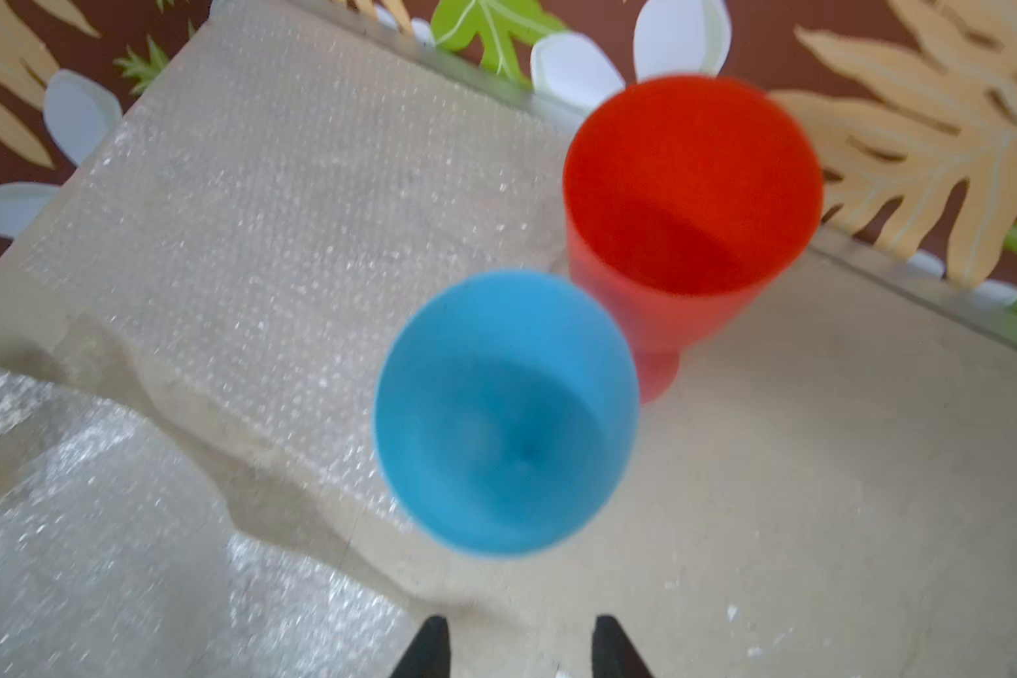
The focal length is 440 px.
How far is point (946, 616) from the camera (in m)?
0.253
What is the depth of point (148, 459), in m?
0.317
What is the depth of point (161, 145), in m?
0.386
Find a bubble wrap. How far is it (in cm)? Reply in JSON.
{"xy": [308, 181], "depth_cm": 36.4}
